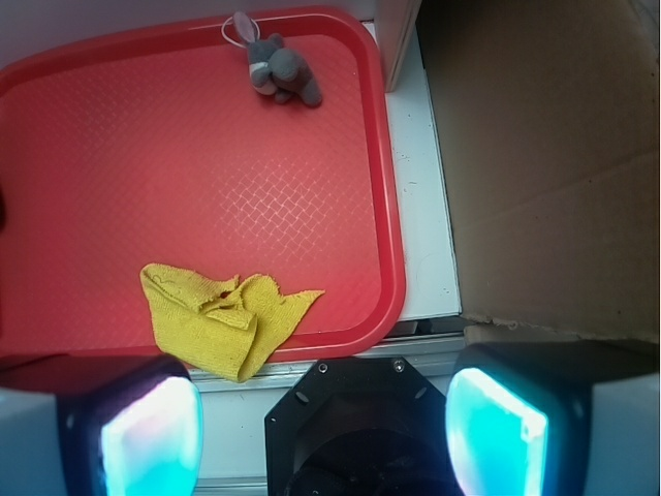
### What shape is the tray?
Rectangular with rounded corners

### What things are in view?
A red tray, a yellow cloth, a small grey plush toy, brown cardboard and parts of a black gripper with glowing fingertips are in view.

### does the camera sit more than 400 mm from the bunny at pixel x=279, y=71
No

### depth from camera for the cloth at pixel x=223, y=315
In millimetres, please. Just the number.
294

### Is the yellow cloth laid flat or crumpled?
It is crumpled and partly folded over.

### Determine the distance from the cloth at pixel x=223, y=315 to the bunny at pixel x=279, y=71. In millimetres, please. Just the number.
211

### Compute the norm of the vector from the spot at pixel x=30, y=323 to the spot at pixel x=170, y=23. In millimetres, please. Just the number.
320

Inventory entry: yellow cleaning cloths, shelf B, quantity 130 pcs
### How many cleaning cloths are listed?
The inventory lists 130 pcs of yellow cleaning cloths.

